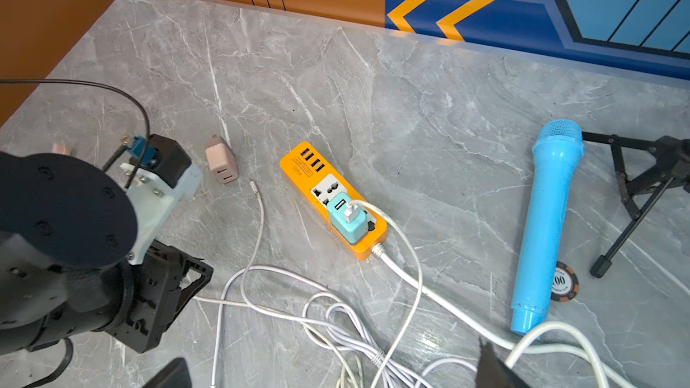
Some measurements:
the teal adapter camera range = 296 mm
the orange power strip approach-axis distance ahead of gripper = 295 mm
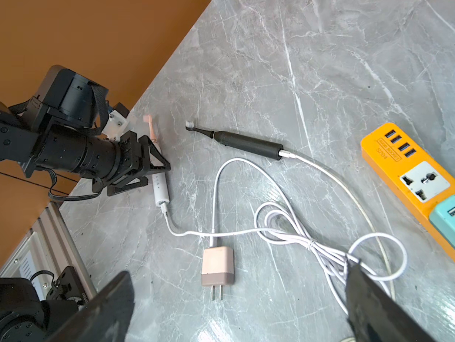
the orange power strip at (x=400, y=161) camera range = 295 mm
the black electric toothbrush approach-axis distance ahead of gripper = 313 mm
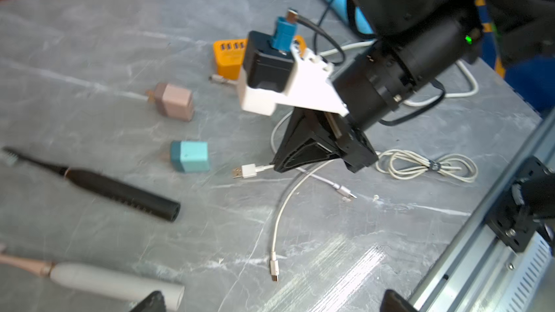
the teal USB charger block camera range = 275 mm
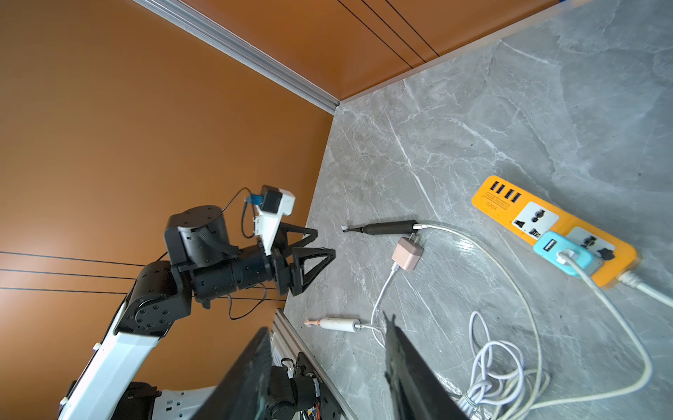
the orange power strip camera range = 304 mm
